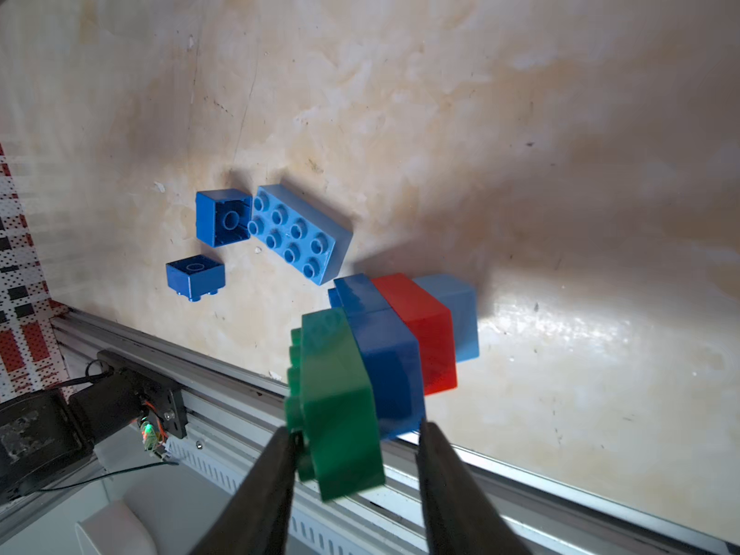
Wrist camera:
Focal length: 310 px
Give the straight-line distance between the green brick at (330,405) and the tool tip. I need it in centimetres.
2.2

